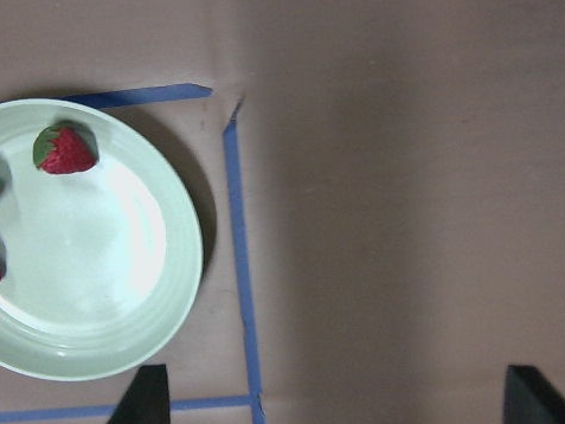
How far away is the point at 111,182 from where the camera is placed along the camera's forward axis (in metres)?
0.37

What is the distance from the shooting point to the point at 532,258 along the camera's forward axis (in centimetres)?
38.7

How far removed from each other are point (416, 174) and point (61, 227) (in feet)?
0.81

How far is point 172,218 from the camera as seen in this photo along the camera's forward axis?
37.4 centimetres

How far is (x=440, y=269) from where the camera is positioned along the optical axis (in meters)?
0.39

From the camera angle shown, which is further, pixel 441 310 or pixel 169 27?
pixel 441 310

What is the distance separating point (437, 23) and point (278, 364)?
0.862ft

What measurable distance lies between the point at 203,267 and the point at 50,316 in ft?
0.39

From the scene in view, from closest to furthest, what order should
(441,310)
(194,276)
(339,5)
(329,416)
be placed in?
(339,5), (194,276), (441,310), (329,416)

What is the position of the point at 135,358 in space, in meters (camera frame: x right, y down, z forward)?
(-0.104, 0.104, 0.391)

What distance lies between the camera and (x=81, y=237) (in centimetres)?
38.4

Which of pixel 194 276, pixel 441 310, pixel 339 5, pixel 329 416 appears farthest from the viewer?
pixel 329 416

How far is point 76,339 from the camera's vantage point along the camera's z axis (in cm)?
40.3

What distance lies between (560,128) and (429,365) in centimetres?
19.2

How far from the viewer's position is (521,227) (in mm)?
381

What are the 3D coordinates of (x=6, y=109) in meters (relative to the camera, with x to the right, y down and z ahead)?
(-0.172, -0.064, 0.340)

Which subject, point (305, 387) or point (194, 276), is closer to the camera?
point (194, 276)

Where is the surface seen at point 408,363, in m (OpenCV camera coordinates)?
(0.094, 0.113, 0.412)

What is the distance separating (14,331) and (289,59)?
10.85 inches

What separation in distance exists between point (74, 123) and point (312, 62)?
15.9 centimetres

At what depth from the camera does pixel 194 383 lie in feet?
1.38

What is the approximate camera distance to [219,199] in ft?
1.24
